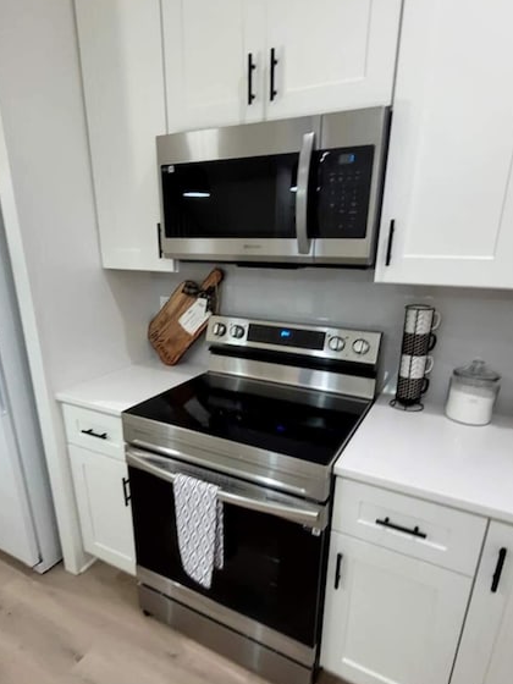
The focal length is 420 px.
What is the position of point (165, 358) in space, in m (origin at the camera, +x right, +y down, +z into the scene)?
(-0.43, 0.09, 1.98)

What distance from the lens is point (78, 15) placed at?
1.63m

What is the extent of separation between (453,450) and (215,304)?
1.15 metres

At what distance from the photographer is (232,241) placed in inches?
56.7

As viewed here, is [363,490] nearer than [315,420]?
Yes

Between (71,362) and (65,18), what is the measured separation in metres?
1.21

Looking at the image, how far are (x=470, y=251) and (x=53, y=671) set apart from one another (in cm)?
197

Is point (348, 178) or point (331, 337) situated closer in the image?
point (348, 178)

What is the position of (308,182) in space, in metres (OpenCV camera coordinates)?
(0.15, -0.44, 1.27)

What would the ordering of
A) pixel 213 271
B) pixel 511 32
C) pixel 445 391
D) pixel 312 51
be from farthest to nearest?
pixel 213 271 → pixel 445 391 → pixel 312 51 → pixel 511 32

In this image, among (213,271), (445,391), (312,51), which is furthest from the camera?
(213,271)

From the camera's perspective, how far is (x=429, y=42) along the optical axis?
1.16 meters

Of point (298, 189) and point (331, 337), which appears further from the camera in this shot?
point (331, 337)

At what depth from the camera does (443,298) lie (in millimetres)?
1506

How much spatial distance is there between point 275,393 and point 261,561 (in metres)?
0.61

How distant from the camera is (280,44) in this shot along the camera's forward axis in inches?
52.4

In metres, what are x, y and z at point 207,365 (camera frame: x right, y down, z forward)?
(-0.23, 0.13, 1.96)

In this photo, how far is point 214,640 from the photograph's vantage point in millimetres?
1422

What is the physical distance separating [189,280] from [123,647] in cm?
155

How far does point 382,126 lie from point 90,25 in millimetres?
1139

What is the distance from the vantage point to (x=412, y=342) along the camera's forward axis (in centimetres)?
144

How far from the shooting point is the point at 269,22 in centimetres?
133

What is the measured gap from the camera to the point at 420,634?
43.1 inches
